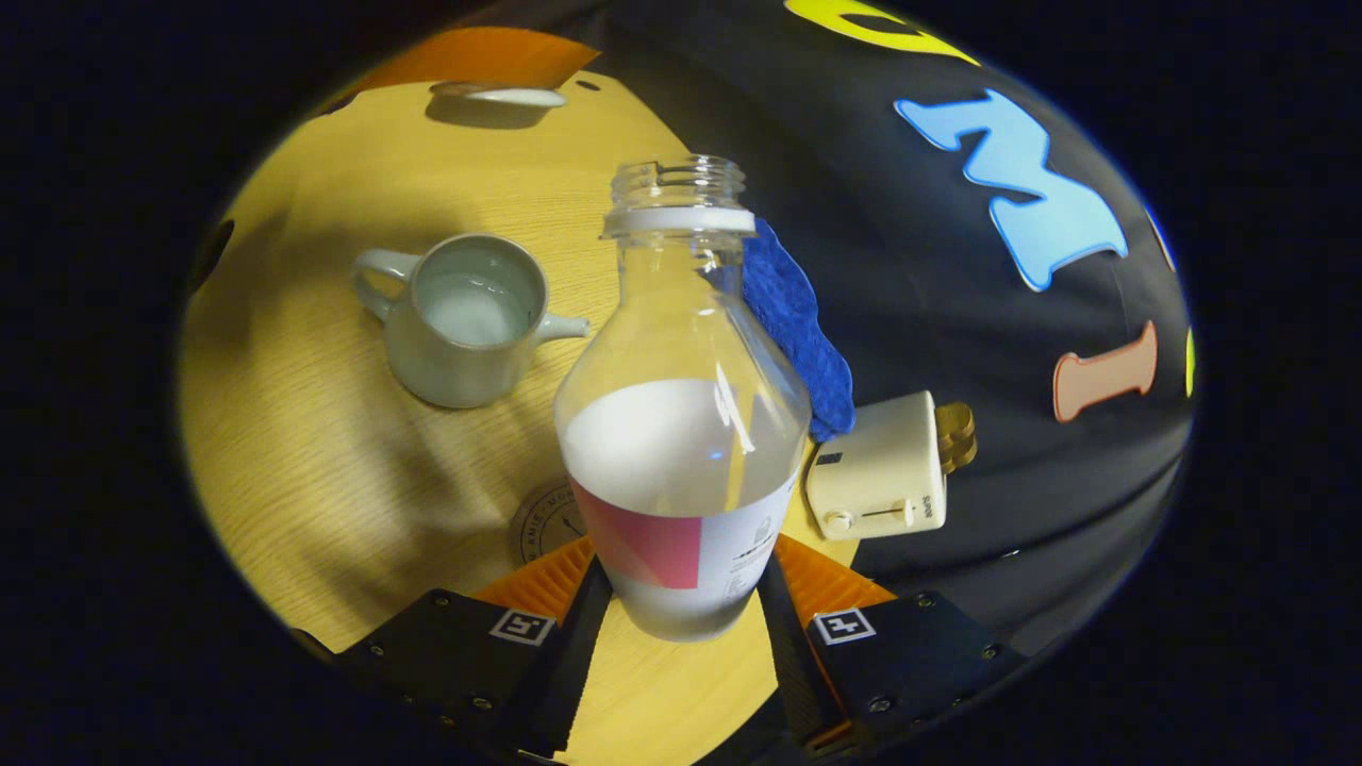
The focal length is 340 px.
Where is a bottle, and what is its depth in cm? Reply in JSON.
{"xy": [683, 411], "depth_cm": 6.6}
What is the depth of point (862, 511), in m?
0.284
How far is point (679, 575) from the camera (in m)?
0.081
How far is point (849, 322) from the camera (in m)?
0.432
